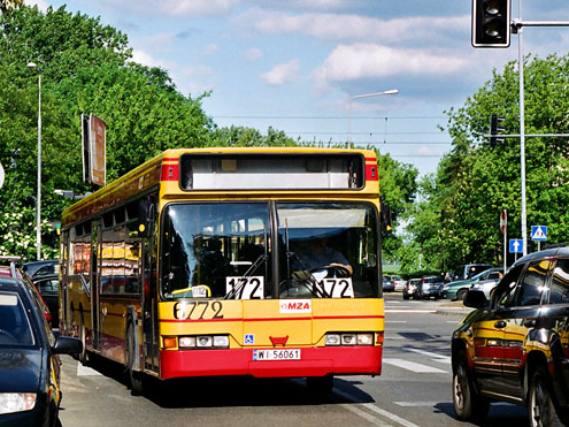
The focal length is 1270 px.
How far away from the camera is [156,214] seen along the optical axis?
14.0 metres

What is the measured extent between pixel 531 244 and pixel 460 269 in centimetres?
640

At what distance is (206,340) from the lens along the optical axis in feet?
44.6

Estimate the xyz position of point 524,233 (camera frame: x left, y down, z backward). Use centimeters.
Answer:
(-980, 80, -5203)

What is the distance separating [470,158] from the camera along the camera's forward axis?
75624 millimetres

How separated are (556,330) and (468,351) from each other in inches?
101

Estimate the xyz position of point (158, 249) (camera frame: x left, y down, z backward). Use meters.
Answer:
(1.38, 0.39, -13.81)

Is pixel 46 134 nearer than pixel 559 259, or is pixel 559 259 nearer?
pixel 559 259

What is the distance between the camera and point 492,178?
67484 mm

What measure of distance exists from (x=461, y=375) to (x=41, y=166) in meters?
57.1

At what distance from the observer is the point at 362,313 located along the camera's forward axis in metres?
14.0

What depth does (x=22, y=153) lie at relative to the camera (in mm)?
67221

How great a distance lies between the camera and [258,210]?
46.2 feet

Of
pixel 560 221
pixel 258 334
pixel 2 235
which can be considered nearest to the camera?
pixel 258 334

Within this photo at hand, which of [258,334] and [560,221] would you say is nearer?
[258,334]

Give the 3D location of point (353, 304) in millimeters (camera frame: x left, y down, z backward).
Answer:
(-761, 1002, -14024)

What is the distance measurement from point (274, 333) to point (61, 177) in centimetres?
5685

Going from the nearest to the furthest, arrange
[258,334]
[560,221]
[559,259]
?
[559,259], [258,334], [560,221]

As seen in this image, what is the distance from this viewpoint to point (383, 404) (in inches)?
567

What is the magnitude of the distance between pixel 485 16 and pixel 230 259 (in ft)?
18.2

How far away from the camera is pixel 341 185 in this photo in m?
14.3

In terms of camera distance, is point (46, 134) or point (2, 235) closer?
point (2, 235)

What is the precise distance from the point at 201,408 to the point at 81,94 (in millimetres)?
62808
